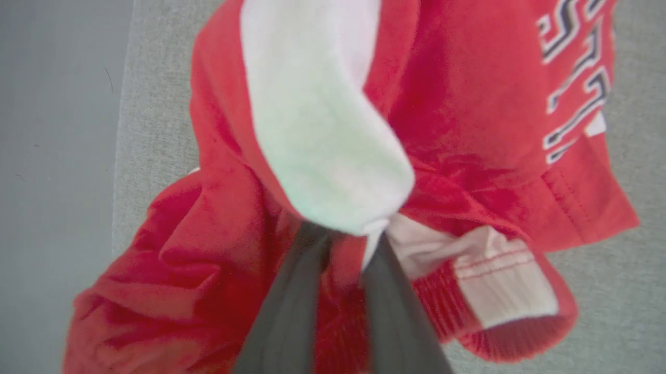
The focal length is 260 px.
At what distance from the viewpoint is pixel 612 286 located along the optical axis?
0.105 m

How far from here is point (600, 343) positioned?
110 mm
